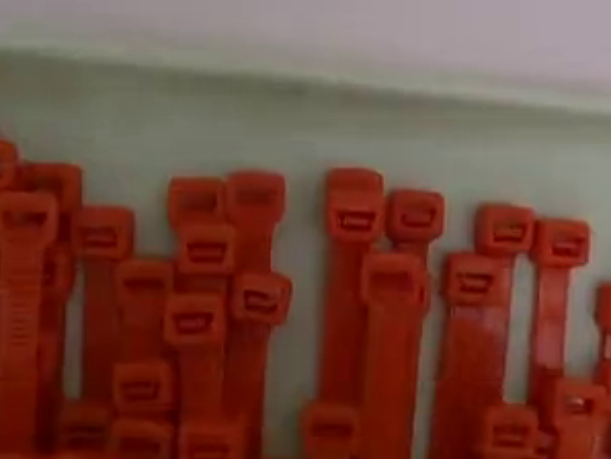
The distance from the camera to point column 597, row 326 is 14.0 cm.
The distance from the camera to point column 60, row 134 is 13.3 cm.
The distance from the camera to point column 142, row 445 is 12.6 cm.
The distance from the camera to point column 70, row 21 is 13.7 cm.
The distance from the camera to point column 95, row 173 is 13.3 cm.
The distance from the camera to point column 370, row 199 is 12.9 cm.
